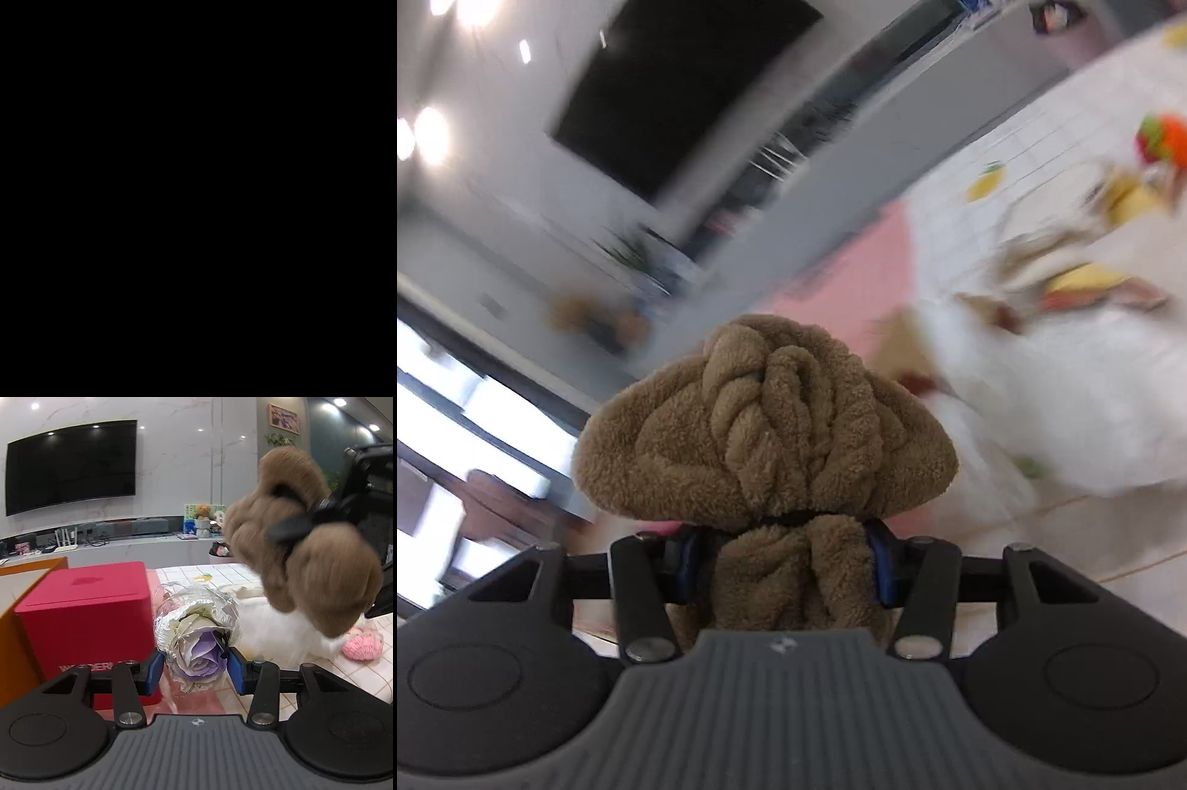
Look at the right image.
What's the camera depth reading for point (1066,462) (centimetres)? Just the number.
21.6

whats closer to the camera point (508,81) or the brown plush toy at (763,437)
brown plush toy at (763,437)

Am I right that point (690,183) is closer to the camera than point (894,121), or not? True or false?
false

